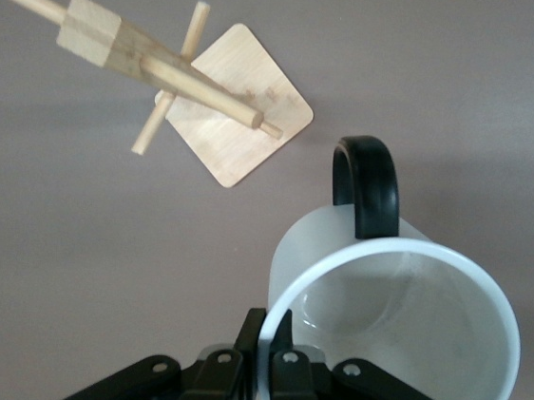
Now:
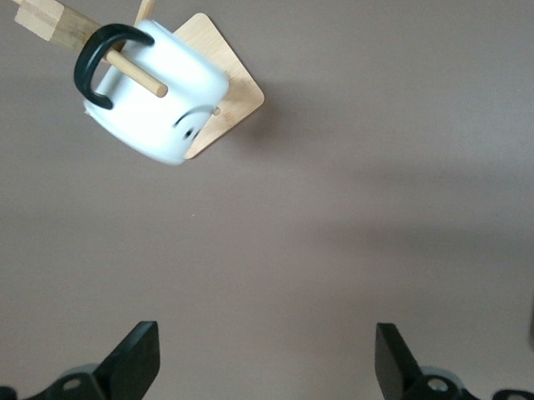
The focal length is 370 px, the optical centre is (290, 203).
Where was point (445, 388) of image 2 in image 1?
on the gripper
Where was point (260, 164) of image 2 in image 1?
[310, 189]
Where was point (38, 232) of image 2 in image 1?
[63, 273]
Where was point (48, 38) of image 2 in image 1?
[102, 62]
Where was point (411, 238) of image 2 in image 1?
[484, 264]
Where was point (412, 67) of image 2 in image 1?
[480, 73]
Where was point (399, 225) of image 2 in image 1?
[469, 251]
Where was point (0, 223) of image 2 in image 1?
[22, 265]
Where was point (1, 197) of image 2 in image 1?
[22, 236]
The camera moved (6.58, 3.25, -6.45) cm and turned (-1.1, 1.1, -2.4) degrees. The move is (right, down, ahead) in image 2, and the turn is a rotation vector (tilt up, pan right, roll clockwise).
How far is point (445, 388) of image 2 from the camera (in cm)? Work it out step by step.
Same point in image 1: it moves with the camera, so can't triangulate
Depth by eye ≈ 10.2 cm
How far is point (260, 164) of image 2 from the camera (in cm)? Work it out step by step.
Same point in image 1: (310, 189)
Lens distortion: small
With the camera's turn undone = (310, 189) rotated by (1.1, -1.1, 2.4) degrees = (304, 183)
Shift in x = 304 - 260 = 44 px
Pixels from centre = 304 - 290 = 14 px
Depth = (focal length × move right - pixels from centre × move ahead) / shift = (370 × 6.58 - 14 × (-6.45)) / 44 = (2434.6 - (-90.3)) / 44 = 2524.9 / 44 = 57.4 cm
